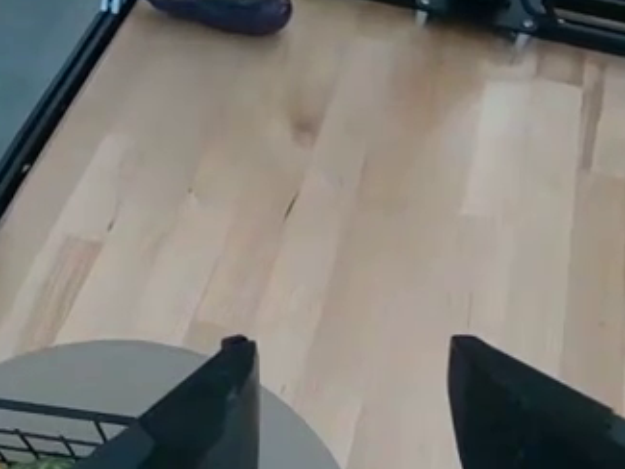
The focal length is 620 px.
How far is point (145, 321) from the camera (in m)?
0.482
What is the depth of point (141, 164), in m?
0.558
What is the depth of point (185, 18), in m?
0.650
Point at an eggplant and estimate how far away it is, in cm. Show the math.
Pixel: (224, 8)
Edges: (164, 12), (291, 12)
Apparent size = 291 - 164 = 127 px
True size ≈ 13.2 cm
Distance from the camera = focal length * true size / apparent size = 620 * 13.2 / 127 = 64.4 cm
